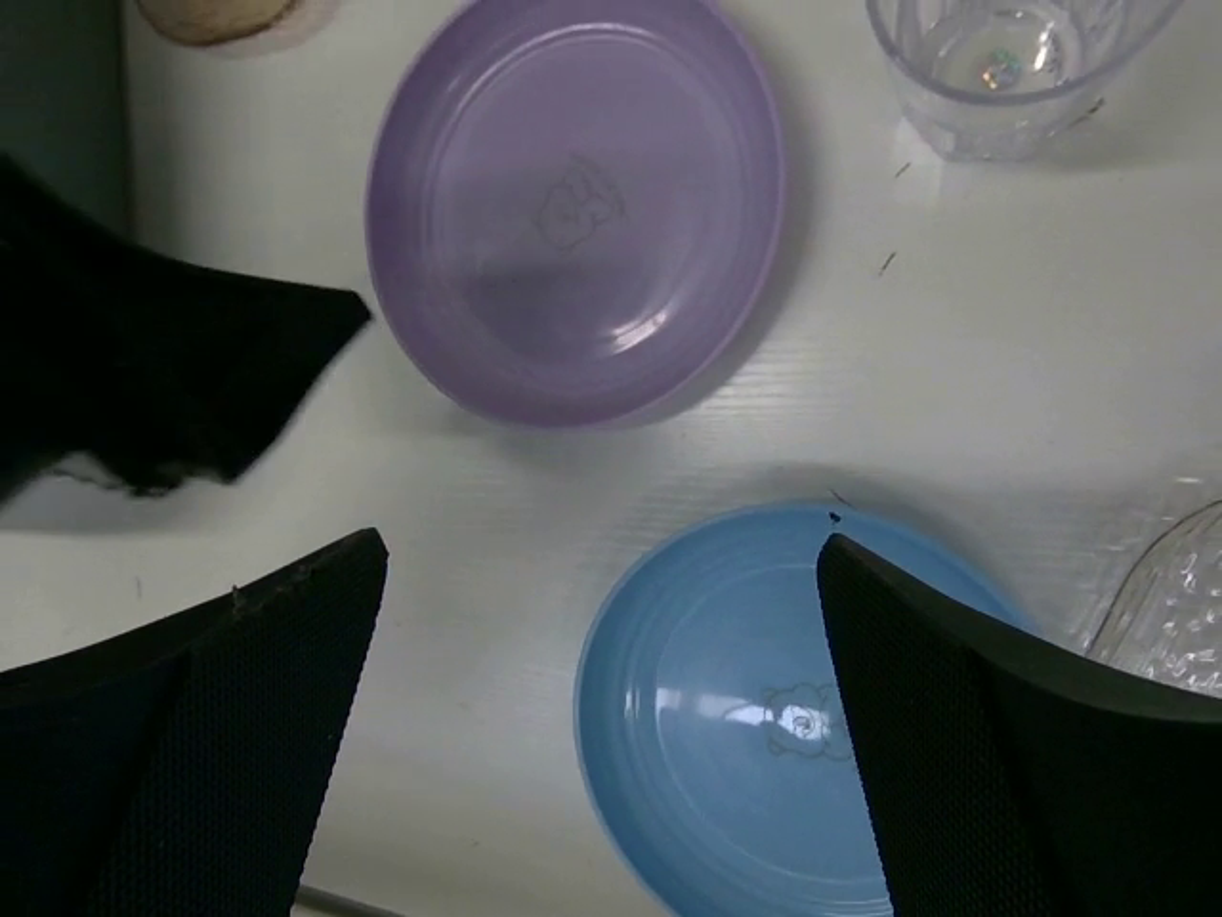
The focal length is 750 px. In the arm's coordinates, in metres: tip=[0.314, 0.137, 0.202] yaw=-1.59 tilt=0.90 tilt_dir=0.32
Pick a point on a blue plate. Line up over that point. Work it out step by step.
Blue plate: at (715, 749)
Spot straight below the gripper: (782, 482)
Offset right in the image ~ -0.028 m
Offset up in the image ~ -0.121 m
Image right, in the arm's axes = (cos(yaw), sin(yaw)) = (cos(-1.59), sin(-1.59)) = (-0.019, -1.000)
Image up, in the arm's axes = (-sin(yaw), cos(yaw)) = (1.000, -0.019)
Move = offset right * image right + offset up * image up = -0.028 * (-0.019, -1.000) + (-0.121) * (1.000, -0.019) = (-0.120, 0.030) m
Target = tip + move = (0.314, 0.137) + (-0.120, 0.030) = (0.194, 0.167) m
Length of the move = sqrt((-0.120)**2 + 0.030**2) = 0.124 m
Lined up already (within 0.02 m)? 0.124 >= 0.02, so no
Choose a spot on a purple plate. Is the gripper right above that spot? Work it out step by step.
Purple plate: at (579, 170)
Spot straight below the gripper: (782, 482)
Offset right in the image ~ -0.093 m
Offset up in the image ~ 0.140 m
Image right, in the arm's axes = (cos(yaw), sin(yaw)) = (cos(-1.59), sin(-1.59)) = (-0.019, -1.000)
Image up, in the arm's axes = (-sin(yaw), cos(yaw)) = (1.000, -0.019)
Move = offset right * image right + offset up * image up = -0.093 * (-0.019, -1.000) + 0.140 * (1.000, -0.019) = (0.142, 0.090) m
Target = tip + move = (0.314, 0.137) + (0.142, 0.090) = (0.456, 0.227) m
Length of the move = sqrt(0.142**2 + 0.090**2) = 0.168 m
Lined up (within 0.02 m)? 0.168 >= 0.02, so no
